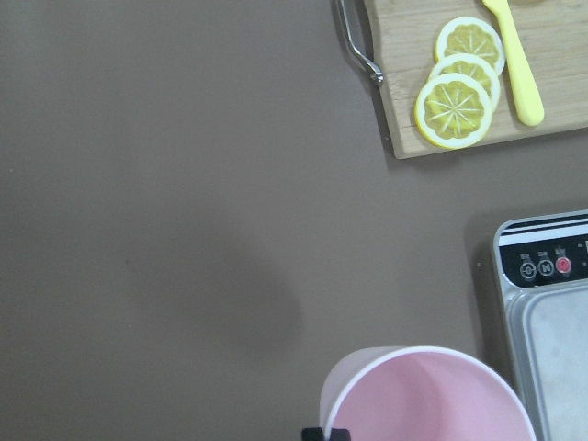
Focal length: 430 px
Q1. From the camera, how far is point x=403, y=179?
A1. Approximately 13.2 inches

Q2. Estimate how far from the lens point x=160, y=245 is.
A2. Approximately 12.0 inches

Q3. From the camera, how far is point x=491, y=272?
A3. Approximately 13.1 inches

Q4. What's the depth of point x=482, y=311 in this frame?
A4. Approximately 12.9 inches

Q5. How far away does point x=117, y=114 sit from the point where this was shot?
A5. Approximately 12.3 inches

Q6. How far from the camera would you say point x=387, y=306 is?
A6. Approximately 12.5 inches

Q7. Can you measure point x=491, y=272 to point x=482, y=311?
A7. Approximately 1.2 inches

